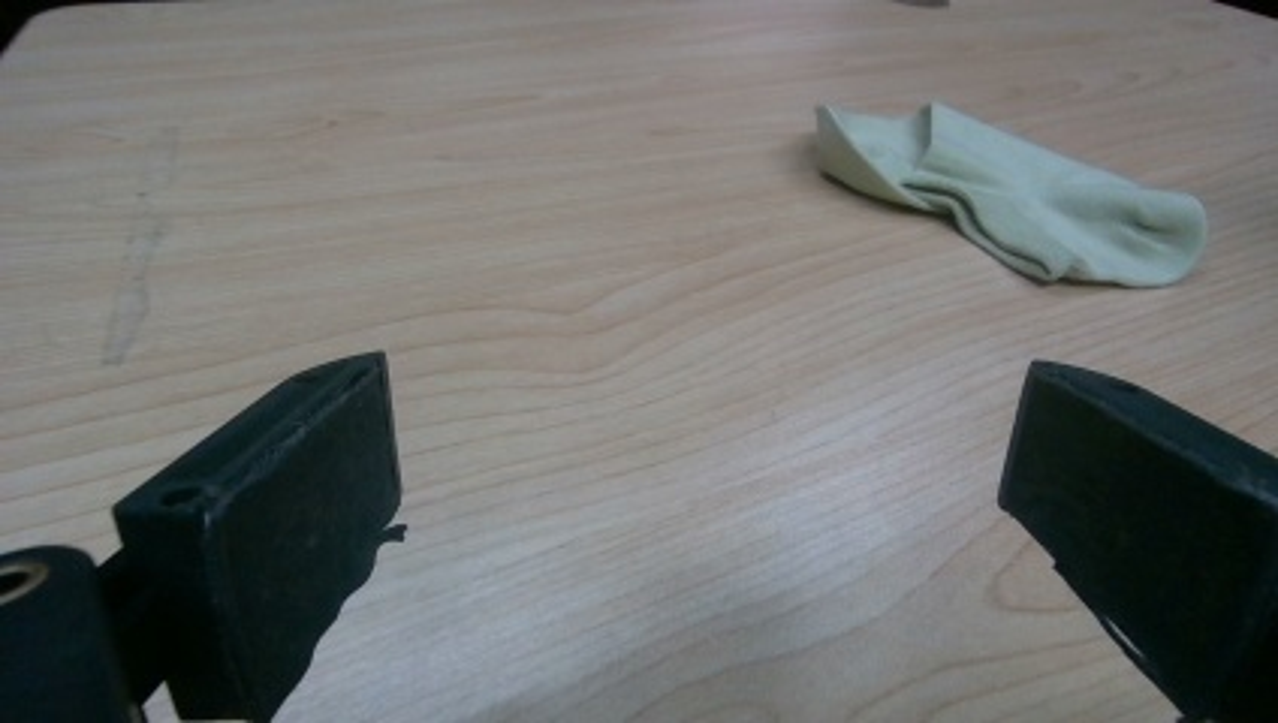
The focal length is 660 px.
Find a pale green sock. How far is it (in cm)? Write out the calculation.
Location: (1062, 218)
Opposite edges: (817, 128), (1191, 266)
Span in the image = sqrt((1191 - 817)^2 + (266 - 128)^2) = 399 px
Physical span ≈ 13.6 cm
Depth = focal length * physical span / span in the image = 660 * 13.6 / 399 = 22.5 cm
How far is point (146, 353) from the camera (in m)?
0.174
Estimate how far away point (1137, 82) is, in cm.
37.0
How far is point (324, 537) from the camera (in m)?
0.072
